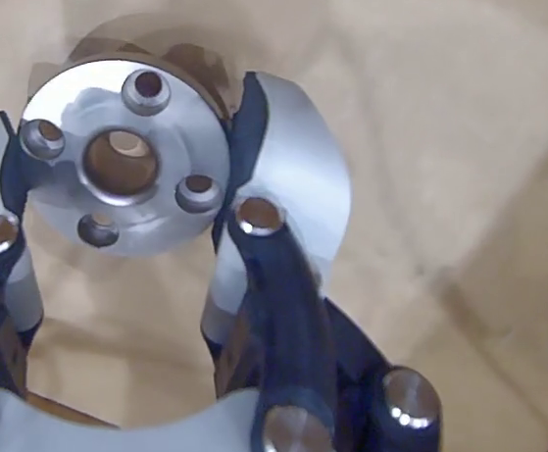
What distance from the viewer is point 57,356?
178 mm

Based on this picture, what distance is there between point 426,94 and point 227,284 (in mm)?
82

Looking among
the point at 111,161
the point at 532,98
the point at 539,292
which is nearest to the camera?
the point at 111,161

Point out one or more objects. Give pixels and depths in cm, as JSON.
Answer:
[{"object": "metal disc", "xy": [169, 152], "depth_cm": 10.2}]

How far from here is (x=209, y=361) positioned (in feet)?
0.591

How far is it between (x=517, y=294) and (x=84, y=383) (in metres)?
0.153

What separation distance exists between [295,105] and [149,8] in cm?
5.4

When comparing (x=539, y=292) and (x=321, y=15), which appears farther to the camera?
(x=539, y=292)

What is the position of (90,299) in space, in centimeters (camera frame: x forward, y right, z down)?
(16.5, -6.5, 2.8)

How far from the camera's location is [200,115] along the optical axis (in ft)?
0.328

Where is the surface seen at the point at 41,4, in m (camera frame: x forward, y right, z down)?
(0.111, -0.064, -0.061)

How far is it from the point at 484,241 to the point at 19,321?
132mm

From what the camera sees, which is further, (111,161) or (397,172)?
(397,172)

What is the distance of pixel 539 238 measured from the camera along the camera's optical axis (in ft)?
0.527

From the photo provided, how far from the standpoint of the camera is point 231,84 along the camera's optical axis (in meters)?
0.128

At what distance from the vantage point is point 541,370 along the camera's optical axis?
19.0cm

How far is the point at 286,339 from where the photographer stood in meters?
0.073

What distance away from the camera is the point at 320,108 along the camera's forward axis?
0.133 metres
